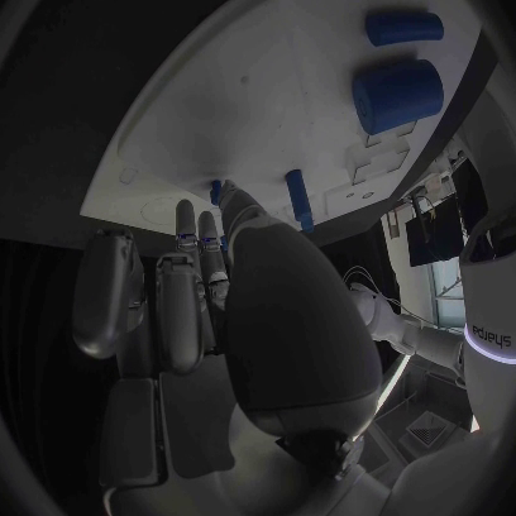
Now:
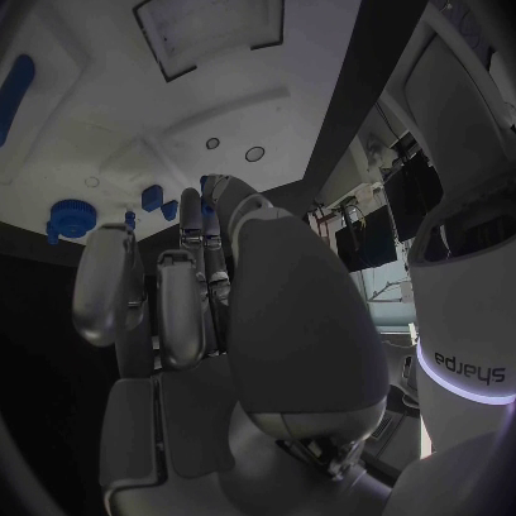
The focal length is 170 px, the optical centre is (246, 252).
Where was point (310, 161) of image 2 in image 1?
[394, 188]
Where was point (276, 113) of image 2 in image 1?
[383, 177]
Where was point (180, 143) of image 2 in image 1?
[334, 195]
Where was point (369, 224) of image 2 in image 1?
[439, 215]
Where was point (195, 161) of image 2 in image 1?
[336, 201]
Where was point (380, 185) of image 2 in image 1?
[448, 173]
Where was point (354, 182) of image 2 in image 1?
[423, 173]
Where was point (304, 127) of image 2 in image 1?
[395, 176]
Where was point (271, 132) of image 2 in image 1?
[378, 184]
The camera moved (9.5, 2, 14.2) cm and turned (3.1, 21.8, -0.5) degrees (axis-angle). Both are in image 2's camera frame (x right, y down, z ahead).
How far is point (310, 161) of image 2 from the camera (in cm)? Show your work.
Match in image 1: (394, 188)
Lens distortion: too large to triangulate
Estimated depth ~ 22.6 cm
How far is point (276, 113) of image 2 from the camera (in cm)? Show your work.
Match in image 1: (383, 177)
Lens distortion: too large to triangulate
Estimated depth ~ 13.0 cm
